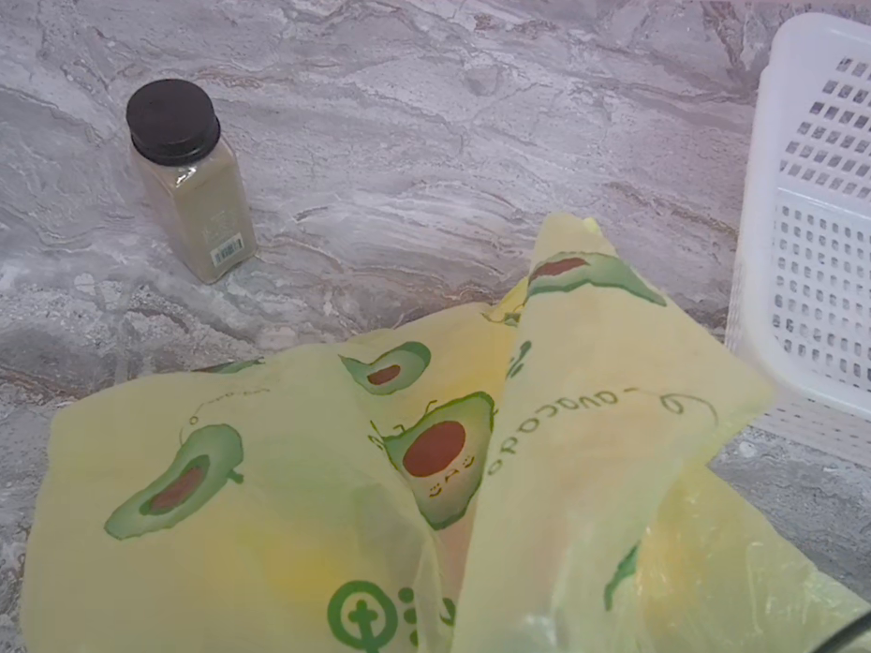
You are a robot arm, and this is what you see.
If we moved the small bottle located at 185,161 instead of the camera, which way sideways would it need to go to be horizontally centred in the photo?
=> right
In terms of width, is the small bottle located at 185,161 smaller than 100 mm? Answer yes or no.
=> yes
